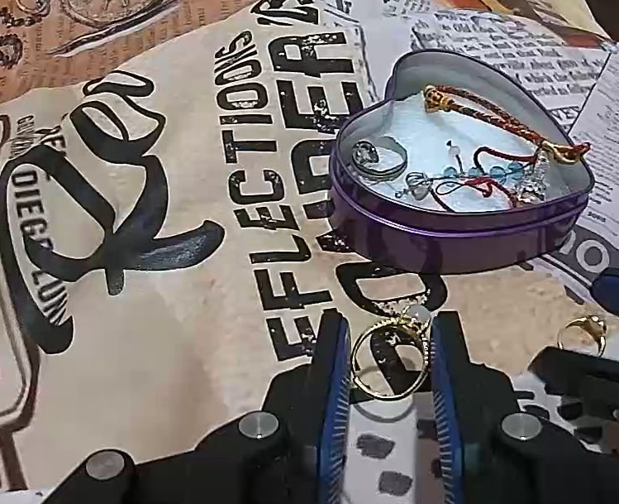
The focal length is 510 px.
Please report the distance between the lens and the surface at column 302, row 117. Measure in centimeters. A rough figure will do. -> 22
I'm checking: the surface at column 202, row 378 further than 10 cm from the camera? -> Yes
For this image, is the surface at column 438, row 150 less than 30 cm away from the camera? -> Yes
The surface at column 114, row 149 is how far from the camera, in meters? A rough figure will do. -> 0.23
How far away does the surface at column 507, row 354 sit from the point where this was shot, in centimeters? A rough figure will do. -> 16
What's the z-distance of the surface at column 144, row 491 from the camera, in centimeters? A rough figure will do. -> 8
